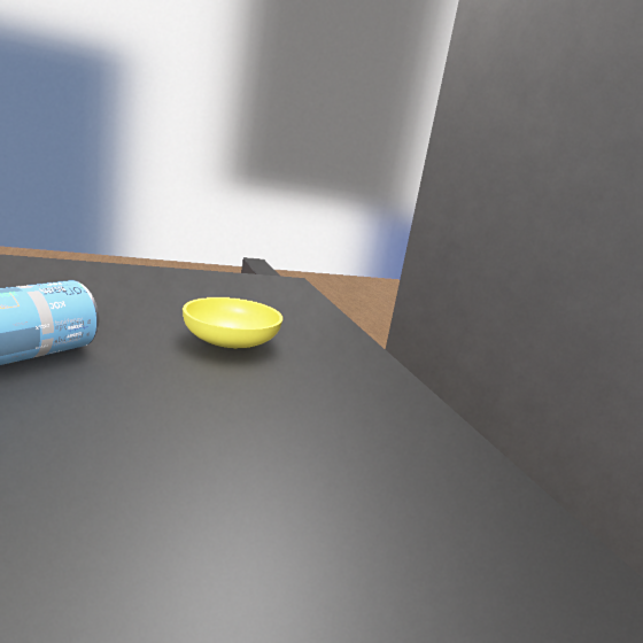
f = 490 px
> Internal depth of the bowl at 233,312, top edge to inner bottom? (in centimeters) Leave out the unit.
2.6
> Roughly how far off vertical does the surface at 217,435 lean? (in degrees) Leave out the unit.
90
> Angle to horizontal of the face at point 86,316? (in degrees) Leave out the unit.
75
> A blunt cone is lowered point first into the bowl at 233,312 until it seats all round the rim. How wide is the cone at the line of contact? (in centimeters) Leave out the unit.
8.6
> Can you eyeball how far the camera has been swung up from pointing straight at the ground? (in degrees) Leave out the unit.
73
